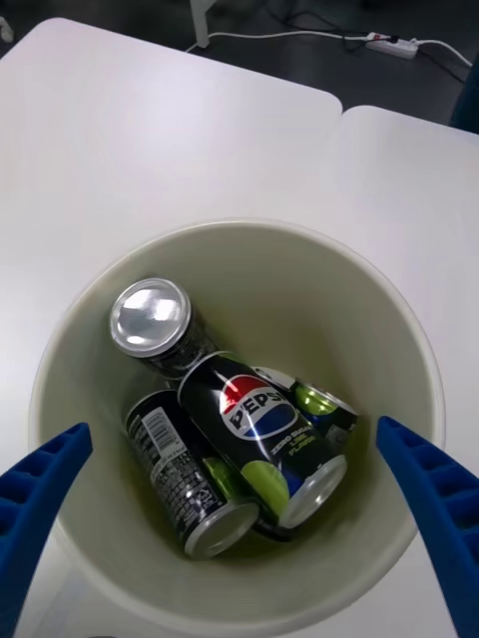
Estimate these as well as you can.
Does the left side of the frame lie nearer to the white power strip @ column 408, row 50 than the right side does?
No.
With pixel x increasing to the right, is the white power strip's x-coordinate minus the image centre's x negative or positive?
Positive.
